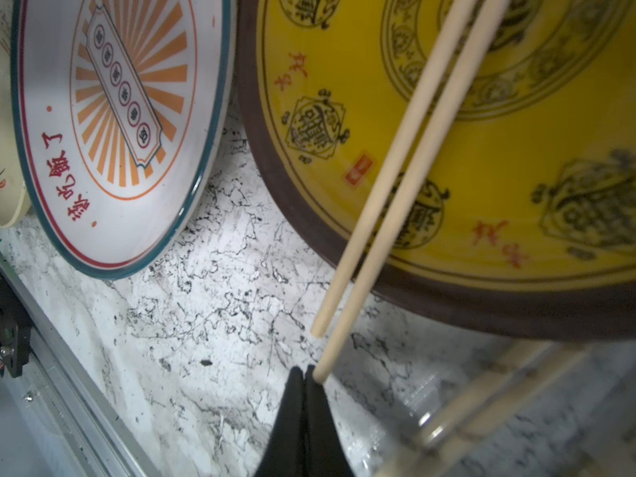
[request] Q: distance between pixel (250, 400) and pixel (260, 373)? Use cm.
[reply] 1.6 centimetres
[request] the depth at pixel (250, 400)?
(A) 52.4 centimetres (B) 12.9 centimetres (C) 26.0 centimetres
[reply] (B) 12.9 centimetres
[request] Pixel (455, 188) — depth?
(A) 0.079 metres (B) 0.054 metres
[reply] (A) 0.079 metres
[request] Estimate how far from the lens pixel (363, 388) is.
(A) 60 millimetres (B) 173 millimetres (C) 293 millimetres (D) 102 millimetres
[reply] (D) 102 millimetres
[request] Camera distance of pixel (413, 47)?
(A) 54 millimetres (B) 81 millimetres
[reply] (B) 81 millimetres
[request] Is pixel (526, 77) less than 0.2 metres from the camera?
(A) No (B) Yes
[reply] (B) Yes
